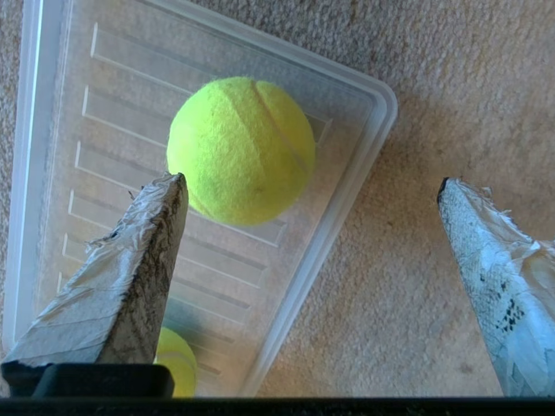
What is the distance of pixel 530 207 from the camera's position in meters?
0.197

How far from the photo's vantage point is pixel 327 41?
7.17 inches

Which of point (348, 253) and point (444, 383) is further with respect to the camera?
point (444, 383)

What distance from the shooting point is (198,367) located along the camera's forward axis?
26.9 centimetres

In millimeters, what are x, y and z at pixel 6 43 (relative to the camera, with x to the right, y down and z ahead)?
(-153, -93, 208)

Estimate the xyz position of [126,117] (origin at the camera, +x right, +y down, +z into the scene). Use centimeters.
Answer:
(-8.7, -5.1, 21.1)

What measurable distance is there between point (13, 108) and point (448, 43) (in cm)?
24.6

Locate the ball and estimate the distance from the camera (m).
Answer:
(240, 150), 0.144 m

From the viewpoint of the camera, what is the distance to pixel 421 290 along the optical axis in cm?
22.4

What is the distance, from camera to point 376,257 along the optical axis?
0.220 meters

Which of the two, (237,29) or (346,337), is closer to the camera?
(237,29)

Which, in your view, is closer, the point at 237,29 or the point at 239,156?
the point at 239,156

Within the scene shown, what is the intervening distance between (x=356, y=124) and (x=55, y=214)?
19.9cm

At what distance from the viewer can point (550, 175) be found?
0.622 ft

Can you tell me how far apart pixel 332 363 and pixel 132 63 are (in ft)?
0.739

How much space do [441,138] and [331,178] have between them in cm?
6.1

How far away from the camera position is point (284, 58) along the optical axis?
187 mm

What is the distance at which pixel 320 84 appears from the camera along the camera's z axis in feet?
0.620
